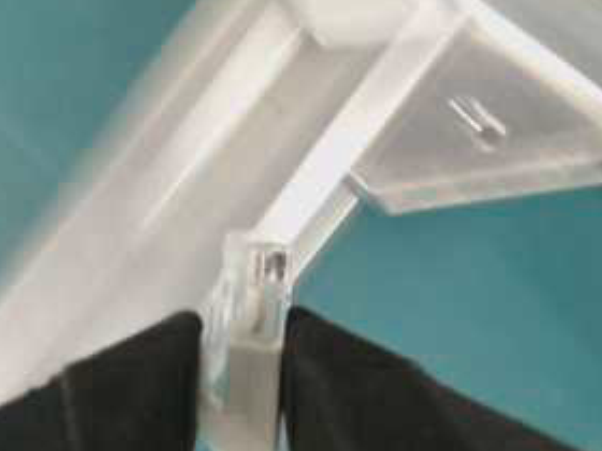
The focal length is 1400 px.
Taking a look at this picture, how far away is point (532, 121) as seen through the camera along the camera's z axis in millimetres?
220

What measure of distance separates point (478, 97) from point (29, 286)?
2.95 inches

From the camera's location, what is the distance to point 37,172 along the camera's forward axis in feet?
0.796

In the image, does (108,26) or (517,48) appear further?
(108,26)

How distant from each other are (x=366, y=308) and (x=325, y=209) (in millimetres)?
18

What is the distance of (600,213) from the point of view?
0.746ft

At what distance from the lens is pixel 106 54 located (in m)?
0.244

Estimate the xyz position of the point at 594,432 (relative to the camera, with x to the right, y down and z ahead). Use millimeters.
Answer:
(47, 33, 223)

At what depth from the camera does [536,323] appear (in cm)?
22.7

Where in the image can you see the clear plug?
(254, 288)

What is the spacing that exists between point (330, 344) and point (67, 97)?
0.124m

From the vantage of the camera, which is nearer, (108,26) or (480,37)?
(480,37)

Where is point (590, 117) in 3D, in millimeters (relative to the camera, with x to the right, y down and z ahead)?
(44, -17, 218)

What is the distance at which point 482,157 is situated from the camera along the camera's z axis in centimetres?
22.2

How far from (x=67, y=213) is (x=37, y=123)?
0.68 inches

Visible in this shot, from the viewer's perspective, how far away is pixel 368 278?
9.12 inches

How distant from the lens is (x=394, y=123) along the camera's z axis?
0.716 ft
